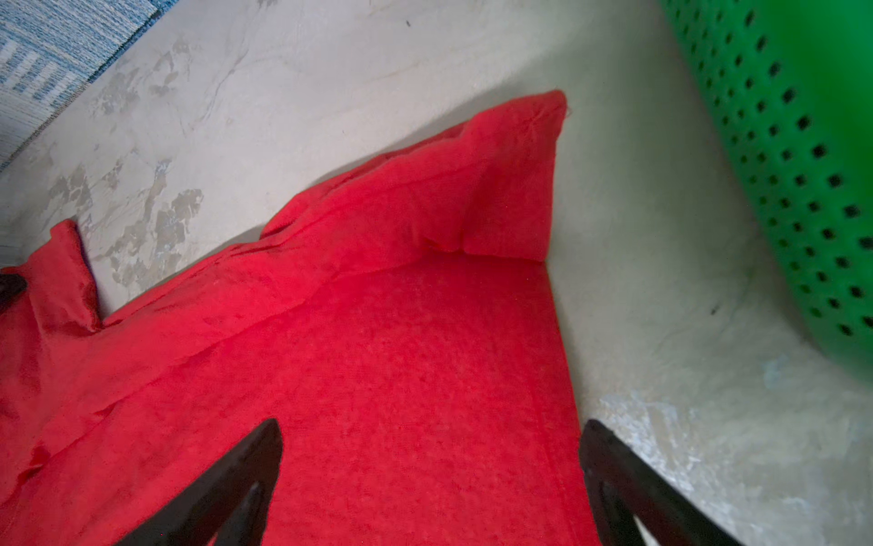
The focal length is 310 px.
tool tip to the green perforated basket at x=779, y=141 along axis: 1.1 inches.
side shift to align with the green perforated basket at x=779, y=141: 3.8 inches to the right.
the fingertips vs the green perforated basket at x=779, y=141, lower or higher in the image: Lower.
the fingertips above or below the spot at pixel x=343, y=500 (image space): Above.
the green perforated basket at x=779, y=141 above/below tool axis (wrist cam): 3.1 inches up.
